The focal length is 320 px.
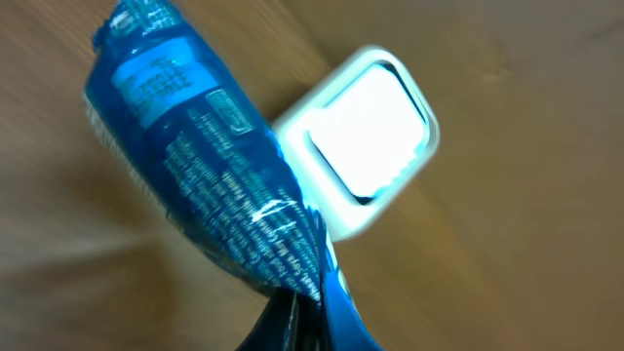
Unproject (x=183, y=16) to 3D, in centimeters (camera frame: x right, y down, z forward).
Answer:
(-9.0, -11.4, 22.6)

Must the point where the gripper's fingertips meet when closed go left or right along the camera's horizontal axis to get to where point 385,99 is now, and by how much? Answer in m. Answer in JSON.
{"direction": "right", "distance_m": 0.053}

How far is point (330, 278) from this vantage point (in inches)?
3.17

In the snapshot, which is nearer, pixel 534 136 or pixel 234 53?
pixel 234 53

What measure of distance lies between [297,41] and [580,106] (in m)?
0.237

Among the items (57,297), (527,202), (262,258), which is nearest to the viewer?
(262,258)

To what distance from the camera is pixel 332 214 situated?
0.214 m

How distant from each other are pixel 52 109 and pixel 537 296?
1.955 feet

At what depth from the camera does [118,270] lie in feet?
0.582

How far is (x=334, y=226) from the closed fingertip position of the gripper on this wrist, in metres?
0.125

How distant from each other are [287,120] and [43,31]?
144 millimetres

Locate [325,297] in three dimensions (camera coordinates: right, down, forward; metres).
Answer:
(0.004, 0.029, 0.073)

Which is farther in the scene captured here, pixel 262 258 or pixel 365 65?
pixel 365 65

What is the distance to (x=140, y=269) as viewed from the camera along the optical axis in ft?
0.603

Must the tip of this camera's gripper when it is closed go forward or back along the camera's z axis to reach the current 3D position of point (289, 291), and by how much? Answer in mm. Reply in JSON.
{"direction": "back", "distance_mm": 17}

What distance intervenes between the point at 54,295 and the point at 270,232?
0.151 metres

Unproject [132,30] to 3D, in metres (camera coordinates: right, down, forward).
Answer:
(-0.050, -0.041, 0.089)

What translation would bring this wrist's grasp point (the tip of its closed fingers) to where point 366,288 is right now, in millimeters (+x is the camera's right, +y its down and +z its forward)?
(51, 67, 189)

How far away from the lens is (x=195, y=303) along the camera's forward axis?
19.8cm

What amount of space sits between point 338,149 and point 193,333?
14.6 centimetres

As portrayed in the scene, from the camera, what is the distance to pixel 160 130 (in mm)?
85

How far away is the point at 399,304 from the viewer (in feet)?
0.998

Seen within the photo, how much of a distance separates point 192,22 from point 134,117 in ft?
0.574

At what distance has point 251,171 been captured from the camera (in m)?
0.085

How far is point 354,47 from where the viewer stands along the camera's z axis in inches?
12.06

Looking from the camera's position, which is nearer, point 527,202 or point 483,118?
point 483,118

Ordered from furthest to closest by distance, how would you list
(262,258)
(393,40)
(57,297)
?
(393,40), (57,297), (262,258)
